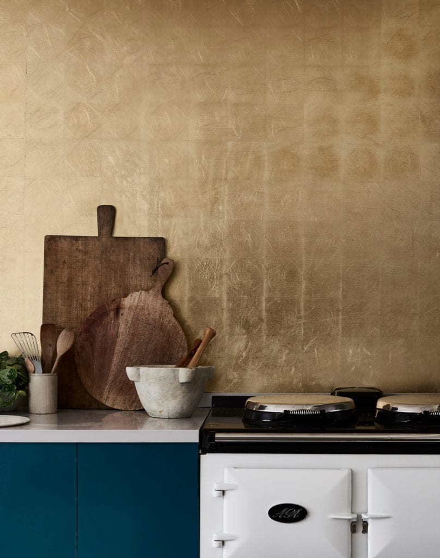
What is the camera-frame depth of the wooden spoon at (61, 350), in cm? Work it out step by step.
Edge pixels: (69, 329), (52, 374)
Actual size across the view: about 15.4 cm
Apparent size = sqrt((69 - 52)^2 + (374 - 329)^2) = 48 px
Focal length: about 600 px
Distance from the camera = focal length * actual size / apparent size = 600 * 15.4 / 48 = 192.5 cm
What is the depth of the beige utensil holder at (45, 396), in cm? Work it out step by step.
Edge pixels: (43, 373), (43, 414)
Actual size across the view: about 13.0 cm
Apparent size = 414 - 373 = 41 px
Distance from the camera = focal length * actual size / apparent size = 600 * 13.0 / 41 = 190.2 cm
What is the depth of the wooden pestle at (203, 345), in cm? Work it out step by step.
Edge pixels: (212, 328), (192, 368)
Actual size across the view: about 13.8 cm
Apparent size = sqrt((212 - 192)^2 + (368 - 328)^2) = 45 px
Distance from the camera = focal length * actual size / apparent size = 600 * 13.8 / 45 = 184.0 cm
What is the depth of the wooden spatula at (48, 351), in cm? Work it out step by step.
Edge pixels: (48, 323), (48, 373)
Actual size across the view: about 16.3 cm
Apparent size = 373 - 323 = 50 px
Distance from the camera = focal length * actual size / apparent size = 600 * 16.3 / 50 = 195.6 cm
